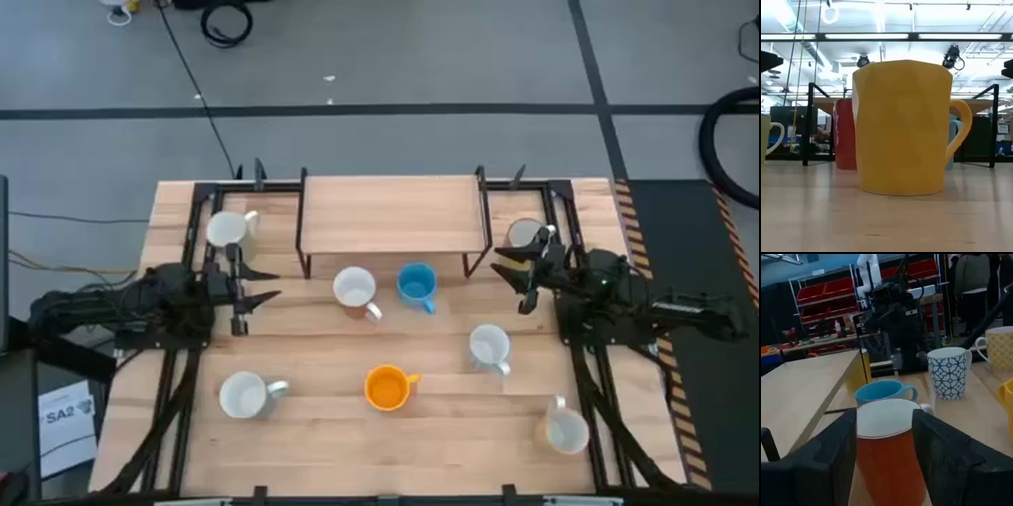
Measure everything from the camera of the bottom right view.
depth from camera for the red-orange mug at x=883, y=453
Give it in millimetres. Leave out the unit. -> 227
In the wrist cam view, is the red-orange mug at x=883, y=453 up or down from where the gripper points, and by how much? Give it in millimetres. Leave out the unit. Positive means down. -> 89
